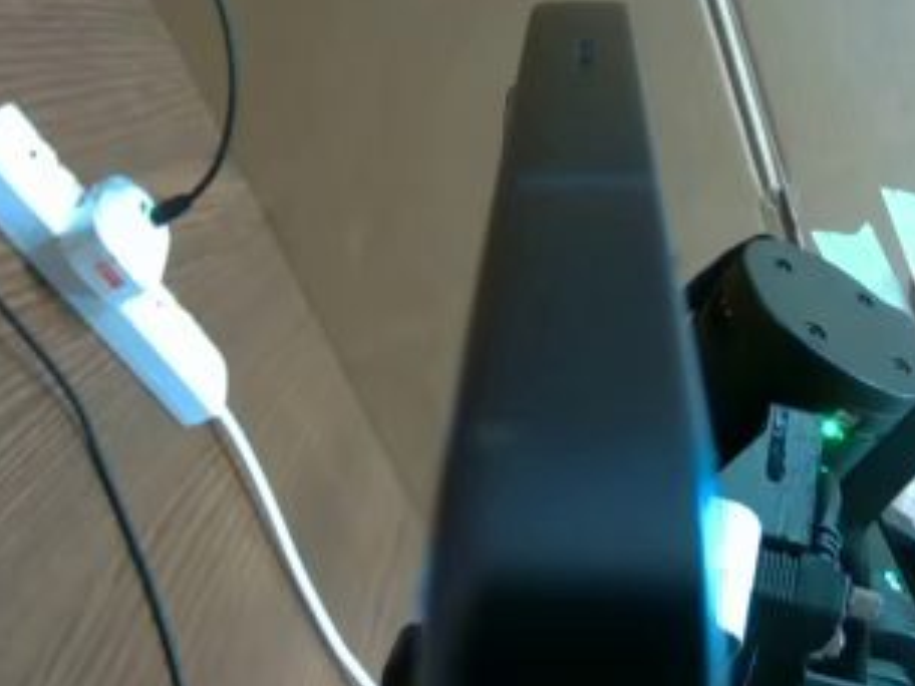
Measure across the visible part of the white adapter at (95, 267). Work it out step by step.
Real size ≈ 6.2 cm
Edge pixels: (65, 296), (149, 218)
Apparent size = sqrt((149 - 65)^2 + (296 - 218)^2) = 115 px
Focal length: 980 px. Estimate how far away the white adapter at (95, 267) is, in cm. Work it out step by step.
Distance from the camera = focal length * real size / apparent size = 980 * 6.2 / 115 = 52.8 cm
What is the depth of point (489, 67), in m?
0.83
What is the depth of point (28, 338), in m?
0.49
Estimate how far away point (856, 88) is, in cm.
83.7
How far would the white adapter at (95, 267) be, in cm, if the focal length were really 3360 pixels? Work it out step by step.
Distance from the camera = focal length * real size / apparent size = 3360 * 6.2 / 115 = 181.1 cm
